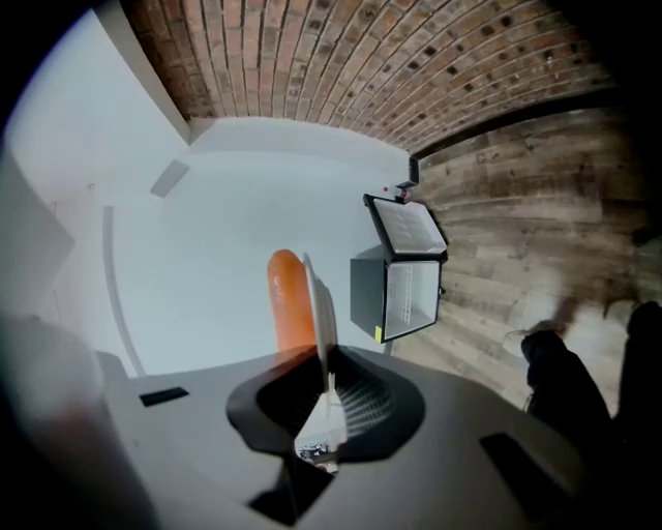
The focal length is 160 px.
1. How far does the camera sit from the open fridge at pixel (x=398, y=291)?
Approx. 0.885 m.
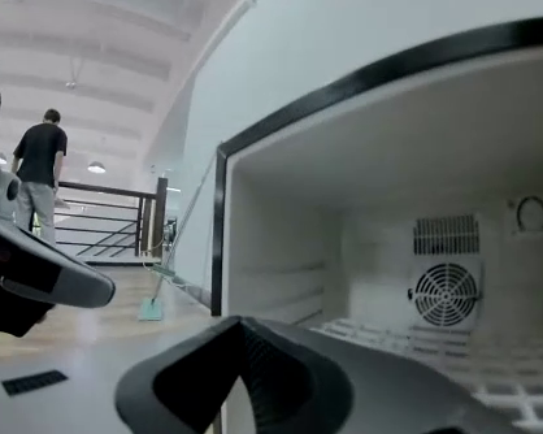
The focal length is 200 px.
2. How far does the camera sit from the point at (x=265, y=48)?
Approx. 0.845 m.
